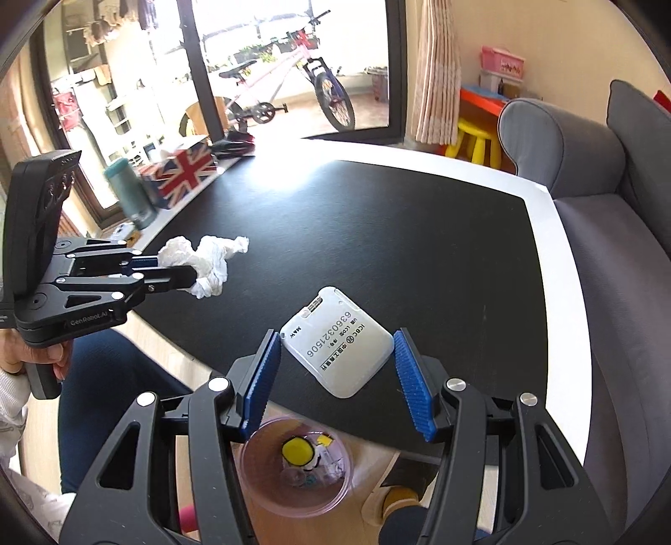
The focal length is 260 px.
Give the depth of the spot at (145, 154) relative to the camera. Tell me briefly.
Roughly 78.4 inches from the viewpoint.
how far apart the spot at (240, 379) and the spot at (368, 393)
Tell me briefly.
Approximately 6.5 inches.
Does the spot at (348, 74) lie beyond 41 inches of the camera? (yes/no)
Yes
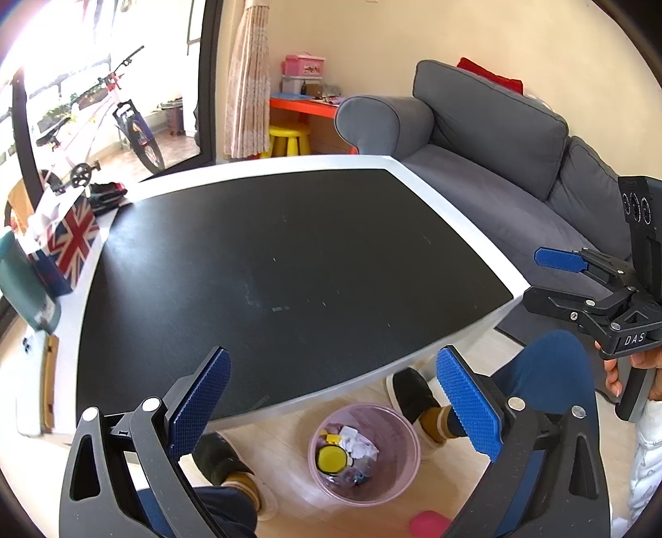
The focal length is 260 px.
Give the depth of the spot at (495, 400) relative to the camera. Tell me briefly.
Roughly 2.7 inches from the viewpoint.
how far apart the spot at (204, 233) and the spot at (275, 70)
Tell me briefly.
Approximately 59.0 inches.
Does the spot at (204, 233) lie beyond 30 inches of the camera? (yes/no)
No
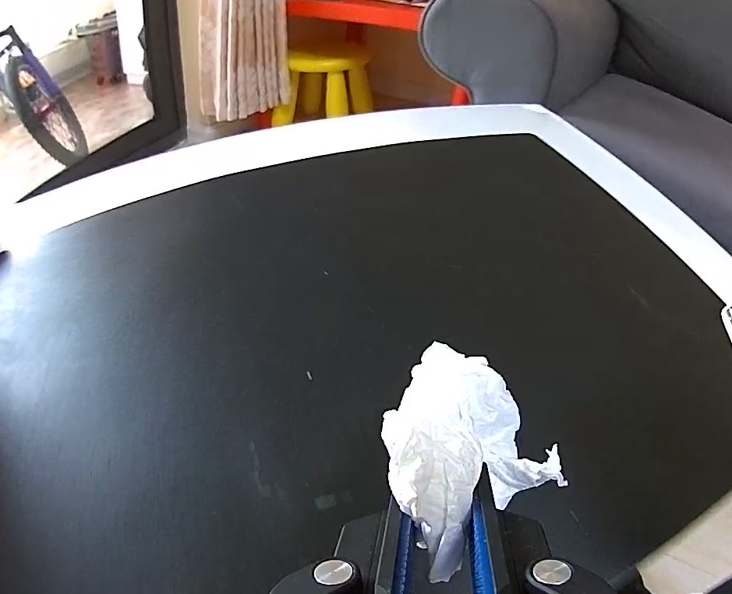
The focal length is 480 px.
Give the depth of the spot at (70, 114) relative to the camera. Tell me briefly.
Roughly 57.3 inches from the viewpoint.
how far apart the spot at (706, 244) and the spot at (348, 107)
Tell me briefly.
Approximately 52.1 inches.
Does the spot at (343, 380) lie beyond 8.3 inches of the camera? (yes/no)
Yes
